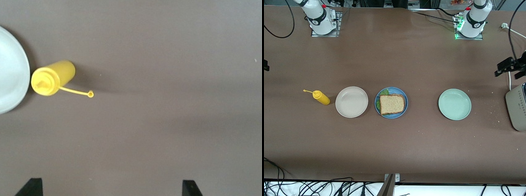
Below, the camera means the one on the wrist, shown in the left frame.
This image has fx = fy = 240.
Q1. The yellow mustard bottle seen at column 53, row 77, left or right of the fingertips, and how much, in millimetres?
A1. Looks like 113 mm left.

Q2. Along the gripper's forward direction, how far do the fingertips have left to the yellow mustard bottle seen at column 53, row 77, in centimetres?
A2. 23.7 cm along the approach axis.

